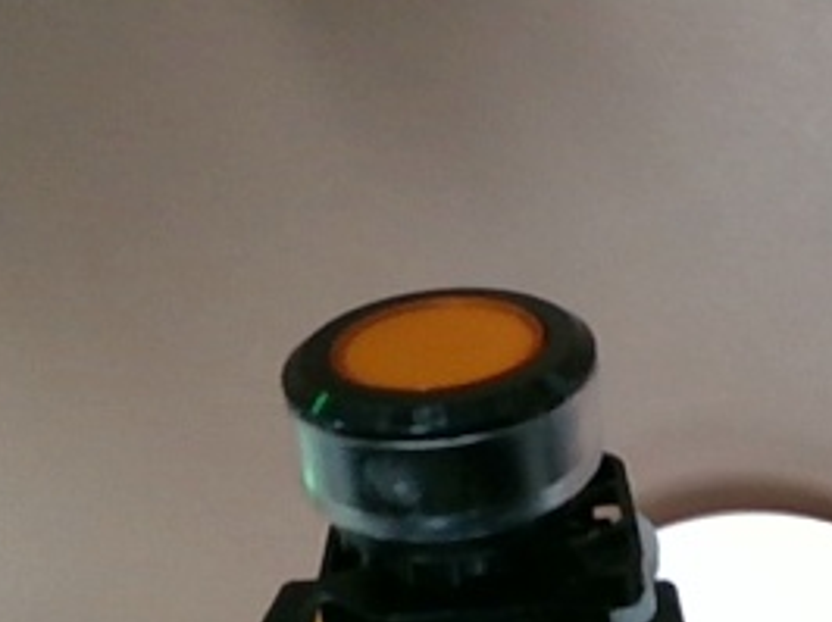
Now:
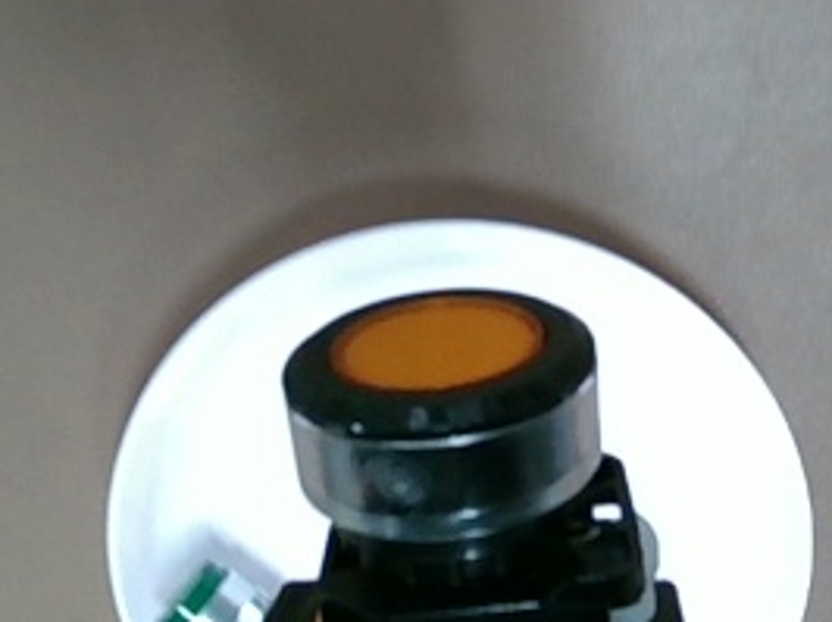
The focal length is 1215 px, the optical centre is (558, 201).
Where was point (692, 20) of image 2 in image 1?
out of view
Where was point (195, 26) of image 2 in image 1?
hidden
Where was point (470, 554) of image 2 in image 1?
moved
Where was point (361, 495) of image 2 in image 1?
moved
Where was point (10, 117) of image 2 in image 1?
hidden
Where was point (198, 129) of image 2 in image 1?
hidden
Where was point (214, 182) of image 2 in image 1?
hidden
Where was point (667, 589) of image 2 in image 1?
on the gripper
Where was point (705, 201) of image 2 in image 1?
out of view
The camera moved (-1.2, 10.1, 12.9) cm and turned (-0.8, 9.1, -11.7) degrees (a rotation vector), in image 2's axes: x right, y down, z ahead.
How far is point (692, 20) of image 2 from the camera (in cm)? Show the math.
In image 1: out of view, so can't triangulate
Depth ~ 30.3 cm
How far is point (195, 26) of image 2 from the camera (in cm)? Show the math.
In image 1: hidden, so can't triangulate
Depth ~ 30.1 cm
